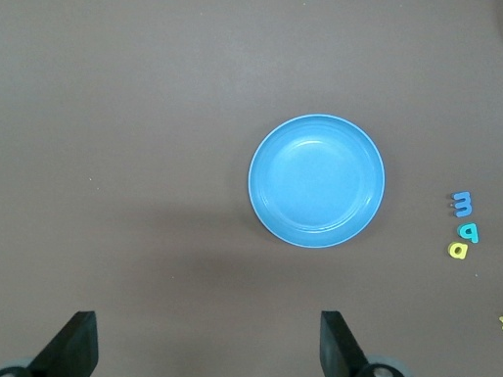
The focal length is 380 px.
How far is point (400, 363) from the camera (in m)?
0.599
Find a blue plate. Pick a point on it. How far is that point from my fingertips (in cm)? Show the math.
Where the fingertips would meet: pixel (210, 320), depth: about 16.4 cm
Blue plate: pixel (316, 174), depth: about 56.5 cm
Ahead = object depth - fingertip depth = 56.5 - 16.4 = 40.1 cm
Right of the fingertips: about 13.3 cm
Down from the fingertips: about -6.5 cm
Straight-line distance = sqrt(ahead^2 + right^2 + down^2) = sqrt(40.1^2 + 13.3^2 + (-6.5)^2) = 42.7 cm
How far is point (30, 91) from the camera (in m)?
0.575
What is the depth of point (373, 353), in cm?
60.3
